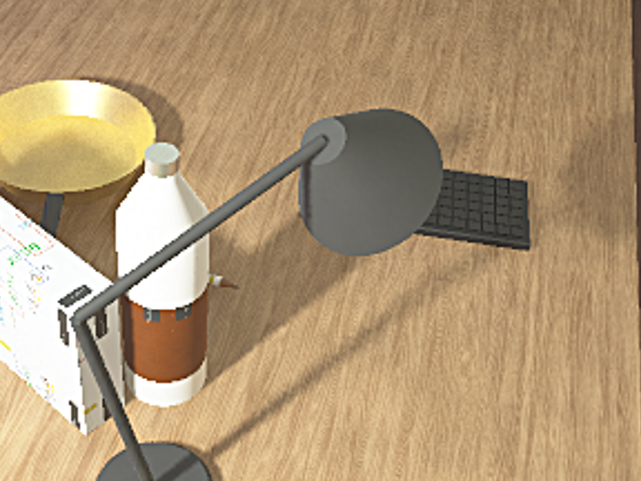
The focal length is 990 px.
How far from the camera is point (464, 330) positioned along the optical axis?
1.176 m

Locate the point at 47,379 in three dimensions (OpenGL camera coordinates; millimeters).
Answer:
(-281, -143, -1007)

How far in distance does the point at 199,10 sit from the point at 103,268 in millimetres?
606

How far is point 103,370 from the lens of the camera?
781mm

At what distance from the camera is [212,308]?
1161 millimetres

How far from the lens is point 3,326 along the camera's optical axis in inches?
39.97

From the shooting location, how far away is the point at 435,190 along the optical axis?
2.721 ft

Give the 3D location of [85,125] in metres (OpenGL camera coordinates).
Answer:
(-0.328, 0.160, -1.377)

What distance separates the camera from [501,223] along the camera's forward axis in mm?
1296

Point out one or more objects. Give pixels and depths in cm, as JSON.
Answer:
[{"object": "pan", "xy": [61, 143], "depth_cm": 134.4}, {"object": "box", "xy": [3, 279], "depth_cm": 95.1}]

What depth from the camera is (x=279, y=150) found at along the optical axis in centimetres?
138.7

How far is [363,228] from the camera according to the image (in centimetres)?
82.3
